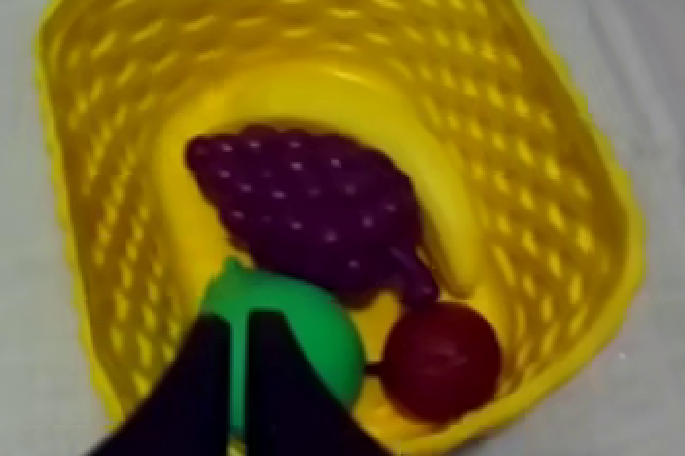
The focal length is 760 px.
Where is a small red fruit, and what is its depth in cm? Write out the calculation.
Position in the image: (442, 359)
Endpoints: (382, 380), (496, 342)
Apparent size = sqrt((496 - 382)^2 + (380 - 342)^2) = 120 px
Real size: about 4.6 cm
Distance from the camera = focal length * real size / apparent size = 760 * 4.6 / 120 = 29.1 cm
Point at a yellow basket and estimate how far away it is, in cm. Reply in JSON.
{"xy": [320, 2], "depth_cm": 34.6}
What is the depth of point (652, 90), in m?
0.359
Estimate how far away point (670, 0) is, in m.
0.386
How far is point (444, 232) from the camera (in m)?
0.316
